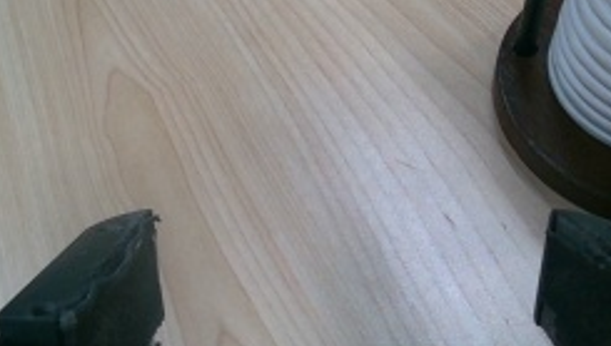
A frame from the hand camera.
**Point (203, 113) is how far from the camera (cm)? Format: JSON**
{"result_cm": 21.3}

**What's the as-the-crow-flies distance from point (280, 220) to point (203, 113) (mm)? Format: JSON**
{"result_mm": 59}

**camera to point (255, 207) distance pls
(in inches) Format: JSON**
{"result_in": 7.3}

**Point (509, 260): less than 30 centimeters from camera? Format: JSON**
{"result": true}

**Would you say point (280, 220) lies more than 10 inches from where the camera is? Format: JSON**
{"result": false}

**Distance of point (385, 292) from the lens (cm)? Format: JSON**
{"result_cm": 16.4}

